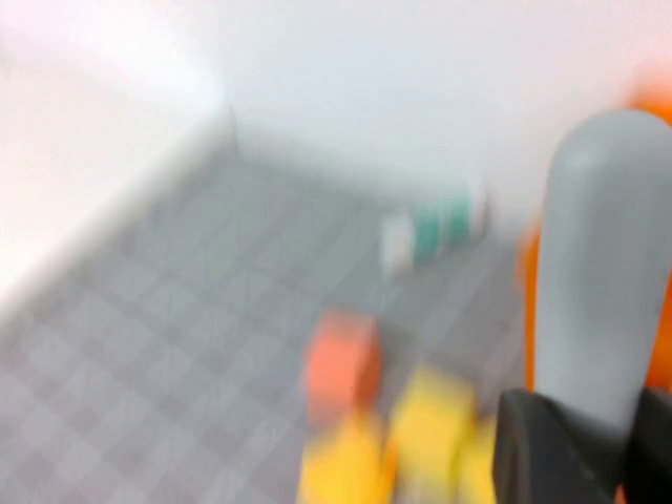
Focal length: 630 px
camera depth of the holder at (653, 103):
32.7 cm
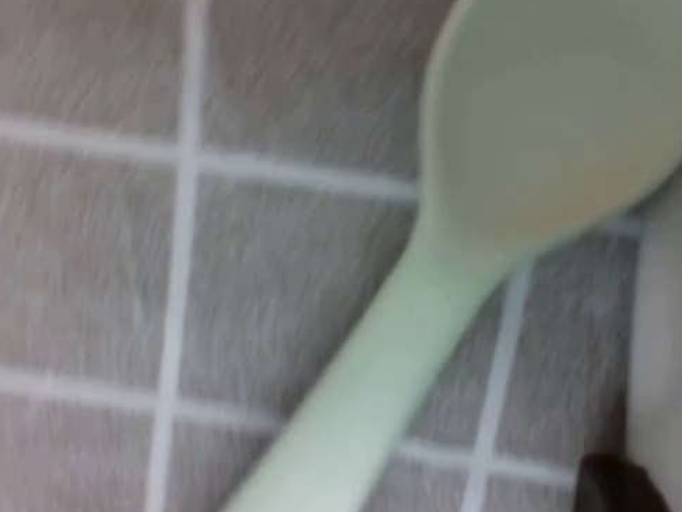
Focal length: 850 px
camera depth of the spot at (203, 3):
12.1 cm
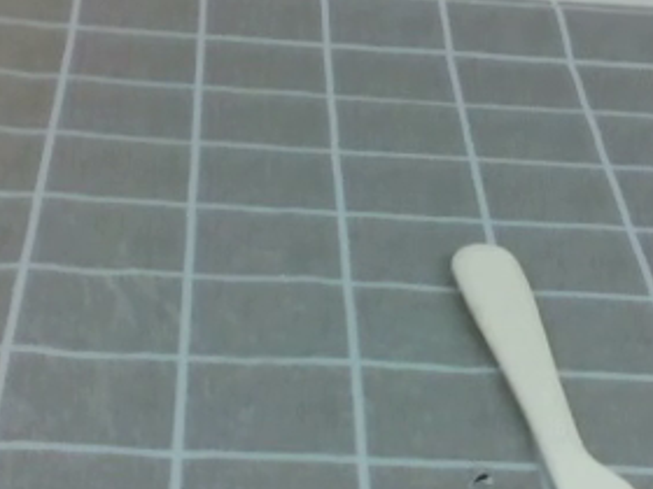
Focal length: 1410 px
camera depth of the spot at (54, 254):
44.0 cm
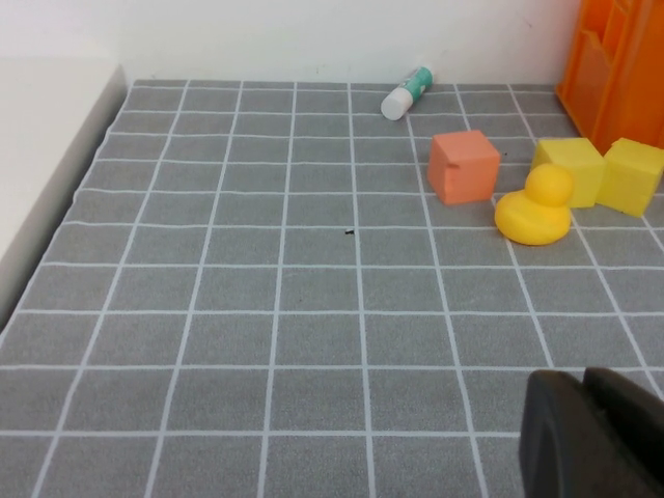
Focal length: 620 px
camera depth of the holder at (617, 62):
46.0 cm
